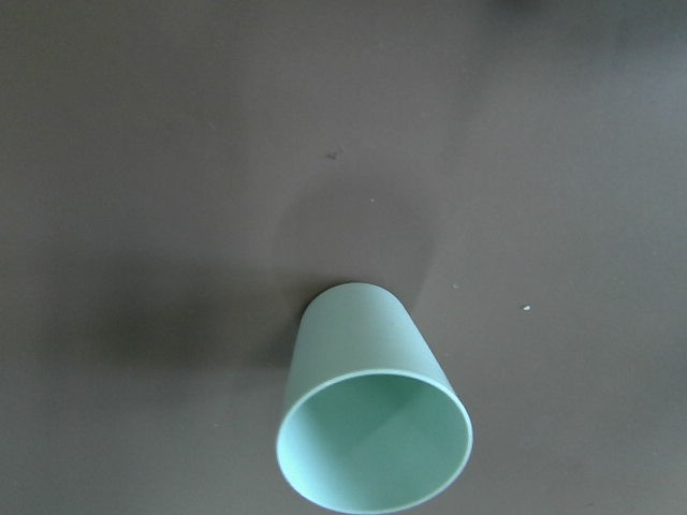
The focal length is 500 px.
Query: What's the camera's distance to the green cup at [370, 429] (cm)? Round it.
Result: 23
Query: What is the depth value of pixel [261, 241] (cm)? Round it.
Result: 24
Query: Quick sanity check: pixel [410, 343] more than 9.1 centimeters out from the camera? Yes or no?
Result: Yes
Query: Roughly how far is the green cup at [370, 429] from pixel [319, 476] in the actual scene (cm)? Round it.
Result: 4
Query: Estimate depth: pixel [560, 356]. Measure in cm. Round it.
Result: 29
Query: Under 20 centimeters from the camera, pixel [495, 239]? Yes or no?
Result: No
